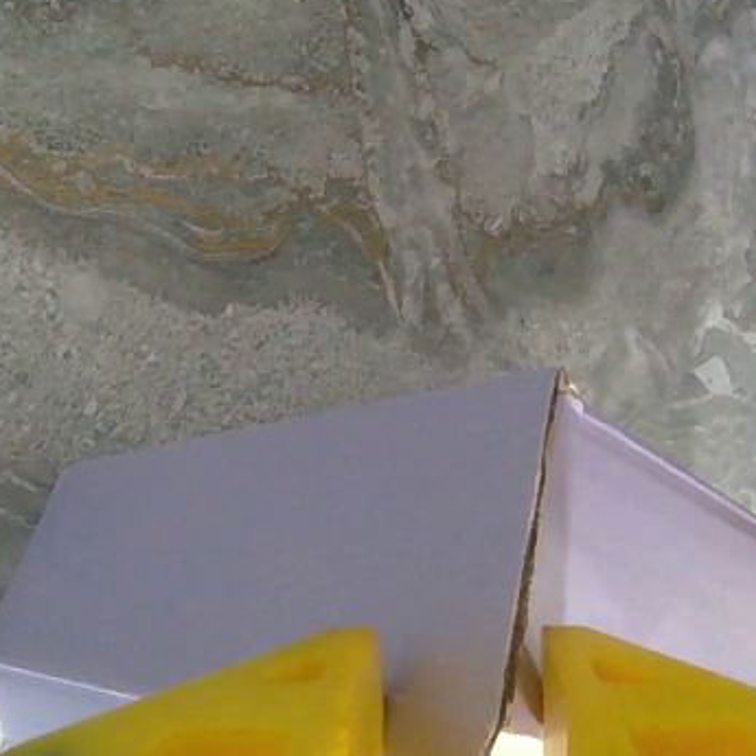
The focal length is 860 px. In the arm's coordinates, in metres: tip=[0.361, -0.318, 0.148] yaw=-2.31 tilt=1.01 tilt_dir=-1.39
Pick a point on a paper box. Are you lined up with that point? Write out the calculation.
Paper box: at (463, 518)
Where the gripper would land if lowered vertically: (454, 677)
Error right in the image ≈ 0.002 m
Error up in the image ≈ 0.017 m
Image right, in the arm's axes = (cos(yaw), sin(yaw)) = (cos(-2.31), sin(-2.31)) = (-0.674, -0.739)
Image up, in the arm's axes = (-sin(yaw), cos(yaw)) = (0.739, -0.674)
Move = error right × image right + error up × image up = 0.002 × (-0.674, -0.739) + 0.017 × (0.739, -0.674) = (0.011, -0.013) m
Goal = tip + move = (0.361, -0.318) + (0.011, -0.013) = (0.372, -0.331) m
Length of the move = √(0.011² + (-0.013)²) = 0.017 m
Lined up (within 0.02 m)? 0.017 < 0.02, so yes
